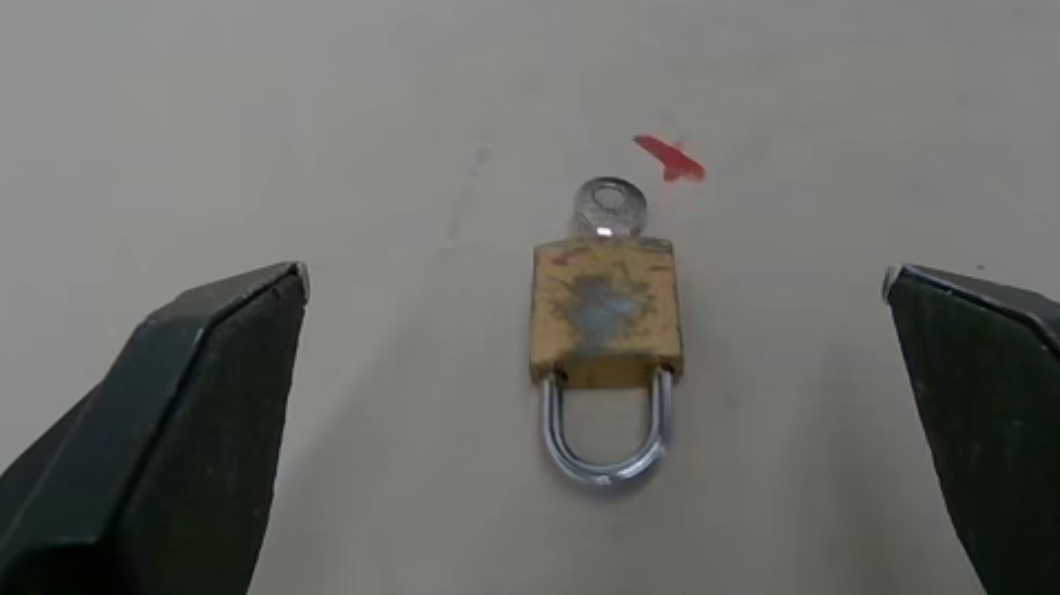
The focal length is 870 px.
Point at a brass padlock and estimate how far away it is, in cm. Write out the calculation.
Position in the image: (605, 324)
Edge pixels: (532, 332), (680, 332)
Size in the image = 680 − 532 = 148 px
Physical size ≈ 2.1 cm
Distance from the camera = focal length × physical size ÷ size in the image = 870 × 2.1 ÷ 148 = 12.3 cm
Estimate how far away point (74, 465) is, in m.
0.062
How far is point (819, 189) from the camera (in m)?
0.137
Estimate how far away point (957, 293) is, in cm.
8.8
